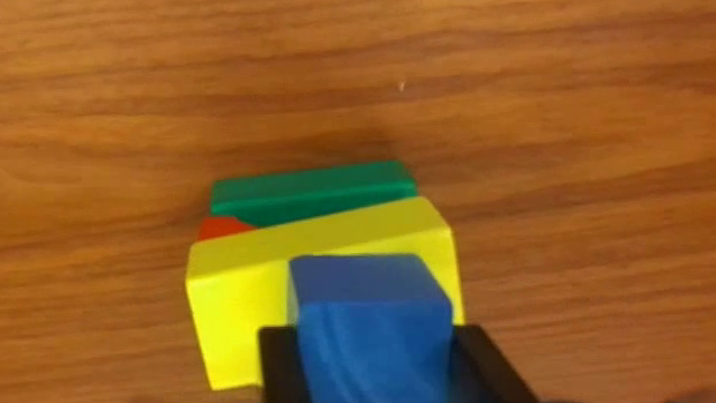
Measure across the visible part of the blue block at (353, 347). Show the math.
True size ≈ 2.8 cm
Edges: (298, 347), (449, 347)
Apparent size = 449 − 298 = 151 px
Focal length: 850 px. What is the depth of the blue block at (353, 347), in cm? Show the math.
Distance from the camera = focal length × true size ÷ apparent size = 850 × 2.8 ÷ 151 = 15.8 cm
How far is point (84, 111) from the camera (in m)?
0.26
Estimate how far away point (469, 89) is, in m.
0.26
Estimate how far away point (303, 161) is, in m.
0.26
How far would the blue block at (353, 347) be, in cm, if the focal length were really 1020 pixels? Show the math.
Distance from the camera = focal length × true size ÷ apparent size = 1020 × 2.8 ÷ 151 = 18.9 cm
